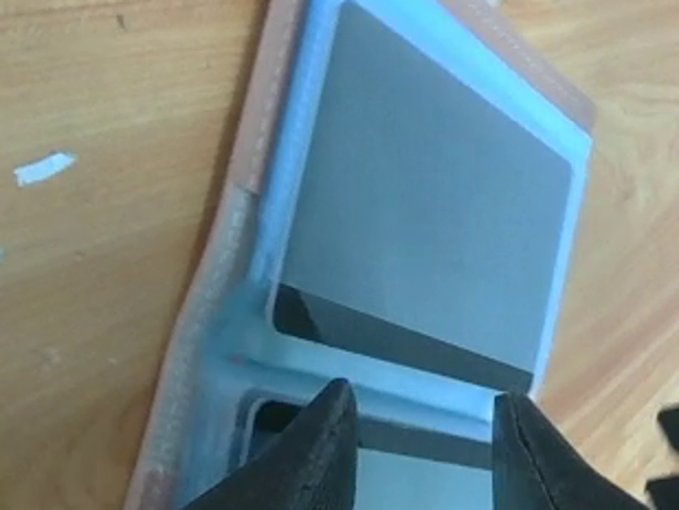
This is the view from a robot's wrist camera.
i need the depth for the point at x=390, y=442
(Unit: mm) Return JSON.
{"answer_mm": 167}
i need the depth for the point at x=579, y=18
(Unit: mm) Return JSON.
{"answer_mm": 237}
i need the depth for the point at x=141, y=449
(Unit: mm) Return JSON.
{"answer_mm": 141}
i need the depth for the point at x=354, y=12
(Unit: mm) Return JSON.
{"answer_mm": 154}
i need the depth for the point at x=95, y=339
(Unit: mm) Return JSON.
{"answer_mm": 134}
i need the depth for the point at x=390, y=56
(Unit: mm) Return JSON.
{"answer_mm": 161}
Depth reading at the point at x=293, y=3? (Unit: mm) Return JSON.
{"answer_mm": 156}
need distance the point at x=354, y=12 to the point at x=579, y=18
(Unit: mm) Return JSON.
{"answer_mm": 103}
